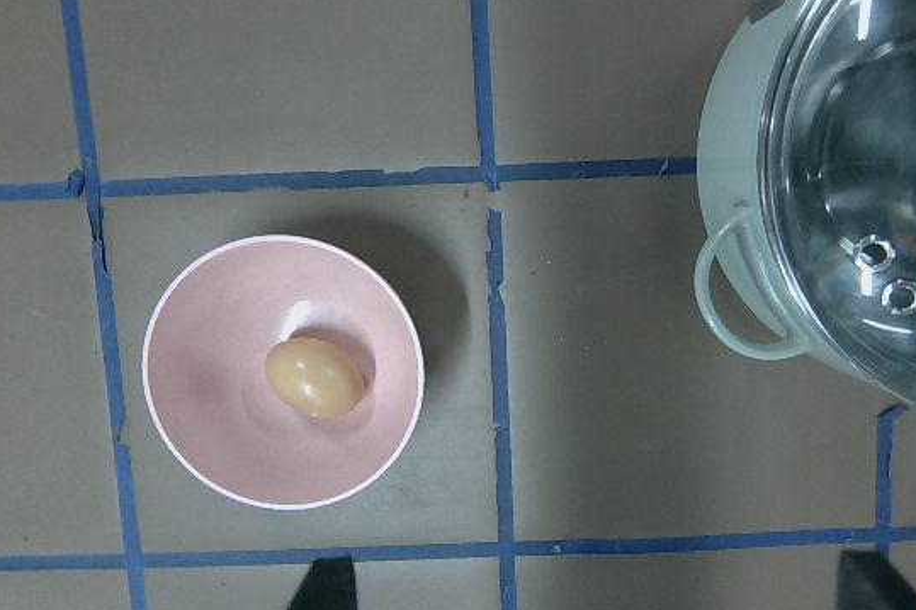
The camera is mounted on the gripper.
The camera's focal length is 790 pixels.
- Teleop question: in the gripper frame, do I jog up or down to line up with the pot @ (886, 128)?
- Up
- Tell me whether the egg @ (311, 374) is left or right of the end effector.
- Left
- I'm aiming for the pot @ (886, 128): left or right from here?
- Right
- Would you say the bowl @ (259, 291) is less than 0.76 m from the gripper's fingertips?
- Yes
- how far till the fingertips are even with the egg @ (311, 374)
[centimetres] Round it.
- 29 cm
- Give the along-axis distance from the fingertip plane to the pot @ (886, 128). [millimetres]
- 217 mm
